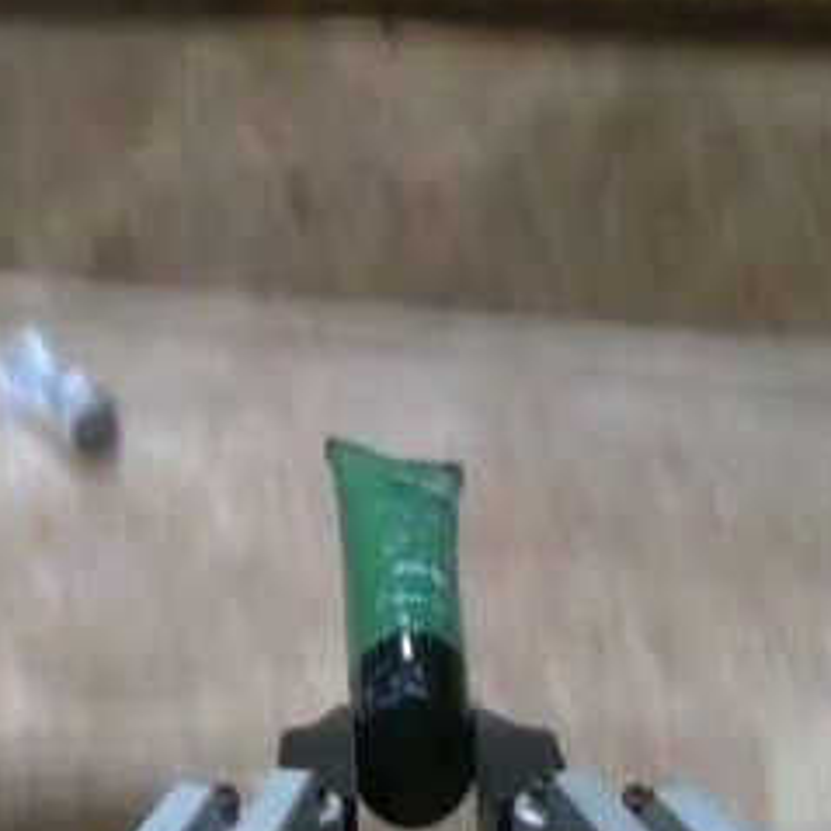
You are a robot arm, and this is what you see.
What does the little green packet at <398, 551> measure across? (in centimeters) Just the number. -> 2.2
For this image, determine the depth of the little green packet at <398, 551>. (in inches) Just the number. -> 9.3
